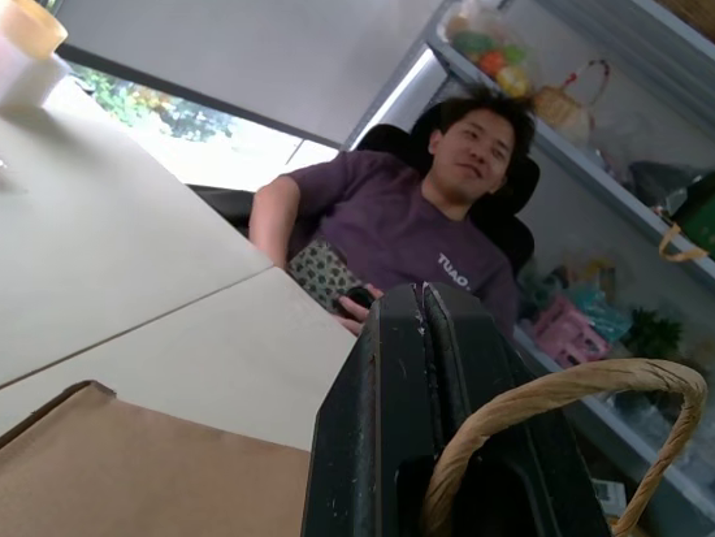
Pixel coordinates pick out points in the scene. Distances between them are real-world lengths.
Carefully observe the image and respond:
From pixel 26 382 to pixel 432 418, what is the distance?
30.4cm

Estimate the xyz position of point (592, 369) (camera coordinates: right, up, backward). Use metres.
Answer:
(0.028, -0.012, -0.060)

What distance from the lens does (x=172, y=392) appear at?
36.2 cm

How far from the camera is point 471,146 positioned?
945mm

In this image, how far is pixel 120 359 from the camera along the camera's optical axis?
1.161 feet

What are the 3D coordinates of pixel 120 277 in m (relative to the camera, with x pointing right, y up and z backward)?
(-0.195, -0.007, -0.424)

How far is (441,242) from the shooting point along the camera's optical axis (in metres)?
0.965

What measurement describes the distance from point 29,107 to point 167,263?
8.95 inches

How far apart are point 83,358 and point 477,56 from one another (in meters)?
1.512

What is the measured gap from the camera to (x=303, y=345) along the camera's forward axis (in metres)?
0.541

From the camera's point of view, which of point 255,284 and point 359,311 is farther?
point 359,311

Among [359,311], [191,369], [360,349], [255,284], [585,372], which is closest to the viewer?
[585,372]

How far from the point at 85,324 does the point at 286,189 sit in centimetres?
60.1

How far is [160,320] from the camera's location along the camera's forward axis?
1.361 ft

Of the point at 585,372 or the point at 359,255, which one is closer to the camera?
the point at 585,372

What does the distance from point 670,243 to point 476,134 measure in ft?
2.605

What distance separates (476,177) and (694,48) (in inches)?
33.36

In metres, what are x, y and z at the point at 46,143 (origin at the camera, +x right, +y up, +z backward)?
(-0.306, 0.123, -0.504)

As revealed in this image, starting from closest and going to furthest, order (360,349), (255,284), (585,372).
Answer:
(585,372) → (360,349) → (255,284)

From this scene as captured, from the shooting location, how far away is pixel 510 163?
0.998 meters

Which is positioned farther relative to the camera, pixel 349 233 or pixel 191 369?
pixel 349 233

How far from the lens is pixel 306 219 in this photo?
981mm

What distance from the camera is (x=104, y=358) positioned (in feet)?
1.128
